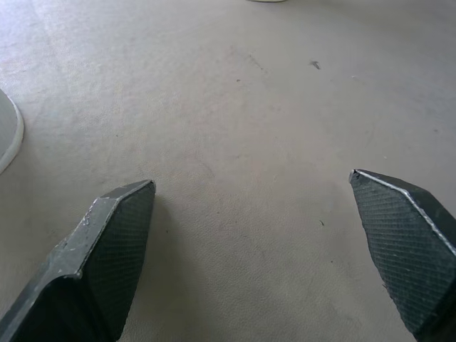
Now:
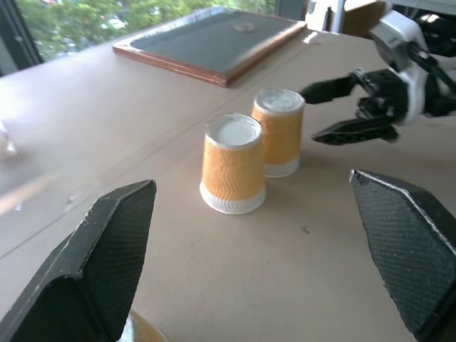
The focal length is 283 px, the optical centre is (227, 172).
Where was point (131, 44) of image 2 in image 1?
out of view
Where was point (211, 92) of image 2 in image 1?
out of view
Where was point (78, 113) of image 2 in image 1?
out of view
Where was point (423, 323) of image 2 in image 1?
on the gripper
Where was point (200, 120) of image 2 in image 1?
out of view
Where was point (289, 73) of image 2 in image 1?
out of view
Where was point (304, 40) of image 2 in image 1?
out of view
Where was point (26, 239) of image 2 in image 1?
out of view
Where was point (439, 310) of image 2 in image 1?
on the gripper
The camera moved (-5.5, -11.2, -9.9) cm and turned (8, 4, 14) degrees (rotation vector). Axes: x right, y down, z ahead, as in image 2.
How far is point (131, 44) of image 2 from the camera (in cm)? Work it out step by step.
Match in image 1: out of view, so can't triangulate
Estimated depth ≈ 63.4 cm
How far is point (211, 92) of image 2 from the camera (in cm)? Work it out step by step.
Match in image 1: out of view, so can't triangulate
Estimated depth ≈ 49.5 cm
